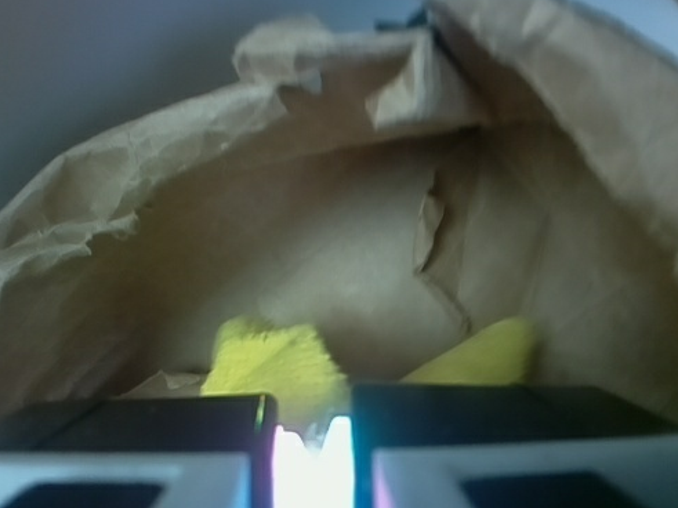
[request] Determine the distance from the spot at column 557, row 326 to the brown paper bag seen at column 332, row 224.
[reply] 91 millimeters
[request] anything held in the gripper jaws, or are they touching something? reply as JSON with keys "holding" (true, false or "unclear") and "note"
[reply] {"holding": "unclear", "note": "a yellow object is right by the jaw tips, but contact can't be confirmed"}
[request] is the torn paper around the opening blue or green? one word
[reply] Brown
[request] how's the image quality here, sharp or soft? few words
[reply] dim and soft, with glare at bottom centre
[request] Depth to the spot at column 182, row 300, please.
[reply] 190 millimeters
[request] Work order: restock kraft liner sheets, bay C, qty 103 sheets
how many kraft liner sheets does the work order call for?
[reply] 103 sheets
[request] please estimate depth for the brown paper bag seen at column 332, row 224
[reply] 185 millimeters
